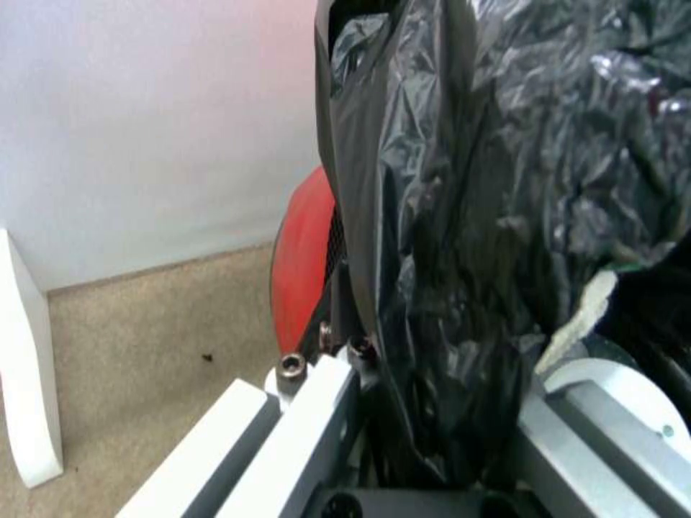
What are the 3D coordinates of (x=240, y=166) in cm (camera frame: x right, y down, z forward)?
(-10.7, -7.2, 36.0)

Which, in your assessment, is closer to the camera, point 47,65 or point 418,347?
point 418,347

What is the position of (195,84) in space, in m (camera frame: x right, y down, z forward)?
(-0.119, -0.105, 0.278)

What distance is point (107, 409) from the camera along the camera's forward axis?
35.9 cm

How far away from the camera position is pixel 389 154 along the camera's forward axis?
0.241 feet

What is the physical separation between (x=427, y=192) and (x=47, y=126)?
1.009 ft

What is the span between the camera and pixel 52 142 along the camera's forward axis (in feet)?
0.870

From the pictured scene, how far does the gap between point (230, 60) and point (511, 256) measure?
27.3cm

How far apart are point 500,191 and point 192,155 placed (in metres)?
0.321

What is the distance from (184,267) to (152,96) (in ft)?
0.705

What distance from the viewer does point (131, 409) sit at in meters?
0.367

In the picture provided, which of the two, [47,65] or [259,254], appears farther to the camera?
[259,254]

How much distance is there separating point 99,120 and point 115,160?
3.4cm

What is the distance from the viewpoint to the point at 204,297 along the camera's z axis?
0.444 m

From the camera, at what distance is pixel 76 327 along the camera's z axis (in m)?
0.379

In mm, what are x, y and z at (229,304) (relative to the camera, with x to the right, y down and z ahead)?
(-149, 44, 452)

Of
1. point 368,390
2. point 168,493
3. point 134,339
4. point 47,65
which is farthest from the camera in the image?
point 134,339

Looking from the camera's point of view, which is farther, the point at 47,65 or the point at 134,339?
the point at 134,339

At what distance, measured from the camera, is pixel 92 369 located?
369mm

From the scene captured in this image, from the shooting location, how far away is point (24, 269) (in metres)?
0.322

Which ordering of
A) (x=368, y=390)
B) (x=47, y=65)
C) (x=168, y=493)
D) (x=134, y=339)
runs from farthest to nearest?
(x=134, y=339) → (x=47, y=65) → (x=368, y=390) → (x=168, y=493)

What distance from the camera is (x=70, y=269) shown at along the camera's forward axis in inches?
14.06

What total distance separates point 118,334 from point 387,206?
0.419m
